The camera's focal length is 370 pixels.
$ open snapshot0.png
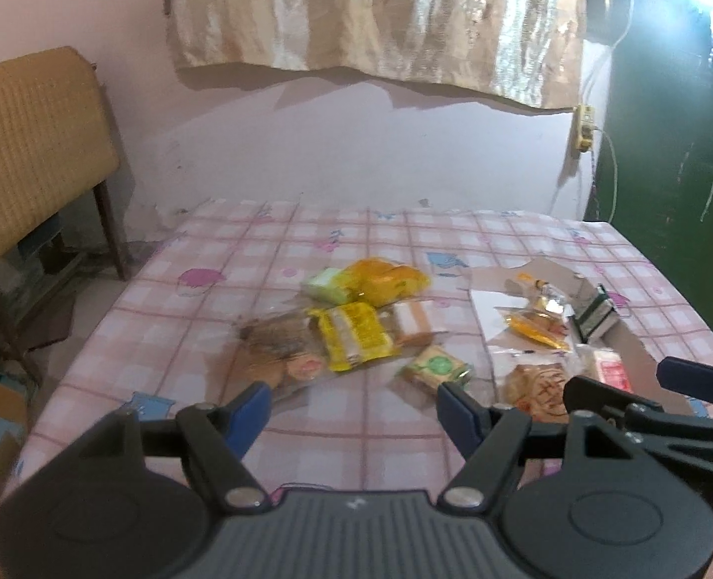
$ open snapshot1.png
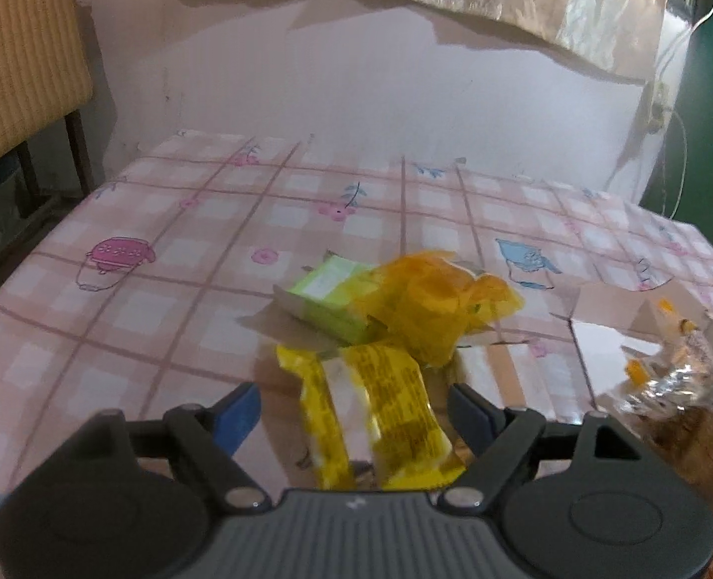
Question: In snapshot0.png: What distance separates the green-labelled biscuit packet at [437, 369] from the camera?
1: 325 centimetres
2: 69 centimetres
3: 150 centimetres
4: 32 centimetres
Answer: 4

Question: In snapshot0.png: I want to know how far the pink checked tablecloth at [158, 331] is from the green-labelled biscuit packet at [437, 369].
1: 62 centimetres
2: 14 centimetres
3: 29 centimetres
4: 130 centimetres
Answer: 3

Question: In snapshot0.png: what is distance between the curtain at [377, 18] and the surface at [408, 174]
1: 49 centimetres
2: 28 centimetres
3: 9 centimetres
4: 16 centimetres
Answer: 1

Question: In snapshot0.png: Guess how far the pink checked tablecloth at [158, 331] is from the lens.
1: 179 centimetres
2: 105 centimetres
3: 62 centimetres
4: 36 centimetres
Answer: 4

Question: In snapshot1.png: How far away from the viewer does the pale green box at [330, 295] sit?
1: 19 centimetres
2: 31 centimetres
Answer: 1

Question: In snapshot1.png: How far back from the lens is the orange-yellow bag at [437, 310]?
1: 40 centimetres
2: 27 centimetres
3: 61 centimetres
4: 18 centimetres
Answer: 4

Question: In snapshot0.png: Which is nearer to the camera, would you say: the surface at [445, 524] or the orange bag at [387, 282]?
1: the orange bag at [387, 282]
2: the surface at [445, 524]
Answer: 2

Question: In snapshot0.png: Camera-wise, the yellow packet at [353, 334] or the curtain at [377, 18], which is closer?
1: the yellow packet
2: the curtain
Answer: 1

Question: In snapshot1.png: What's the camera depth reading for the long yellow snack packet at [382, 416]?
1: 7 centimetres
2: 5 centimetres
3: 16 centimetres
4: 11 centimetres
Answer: 3

